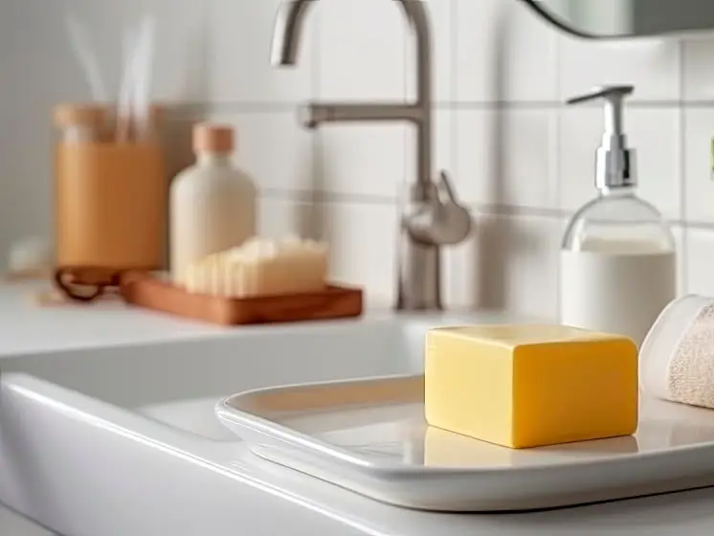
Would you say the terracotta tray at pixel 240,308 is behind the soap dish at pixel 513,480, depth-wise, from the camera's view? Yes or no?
Yes
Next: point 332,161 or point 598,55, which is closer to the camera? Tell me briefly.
Weighing point 332,161 against point 598,55 for camera distance, the nearer is point 598,55.
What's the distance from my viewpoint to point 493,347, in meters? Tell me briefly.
In this image, the depth of point 493,347 is roughly 1.04 m.
